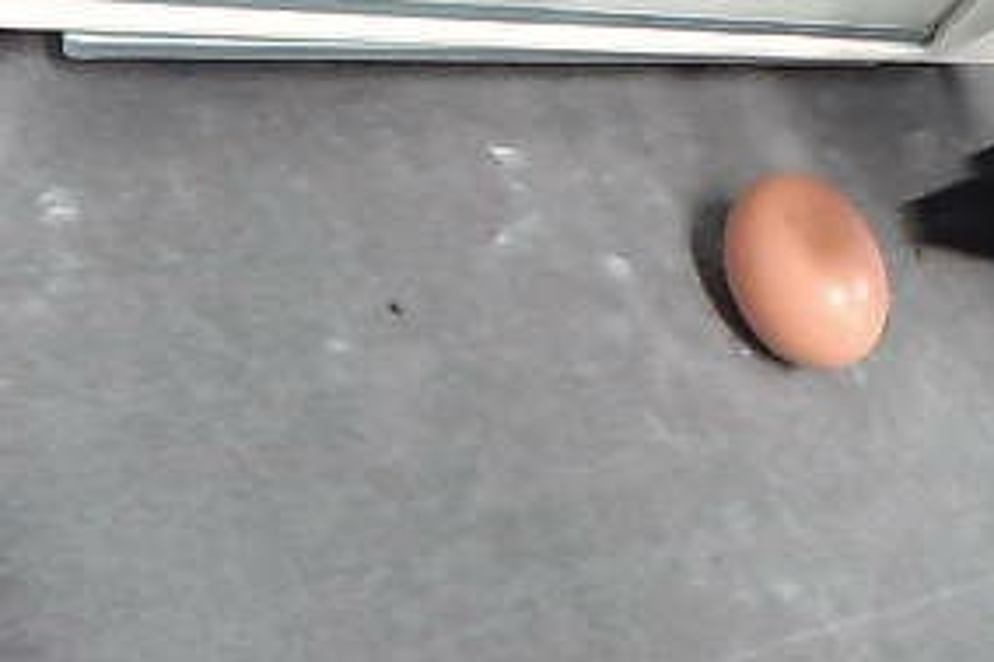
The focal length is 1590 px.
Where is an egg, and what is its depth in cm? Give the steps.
Pixel: (806, 264)
Opposite edges: (726, 269), (883, 269)
Size in the image = 883 − 726 = 157 px
True size ≈ 4.8 cm
Distance = focal length × true size / size in the image = 1590 × 4.8 / 157 = 48.6 cm
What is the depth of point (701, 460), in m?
0.429
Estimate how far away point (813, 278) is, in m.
0.454
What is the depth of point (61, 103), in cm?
38.0
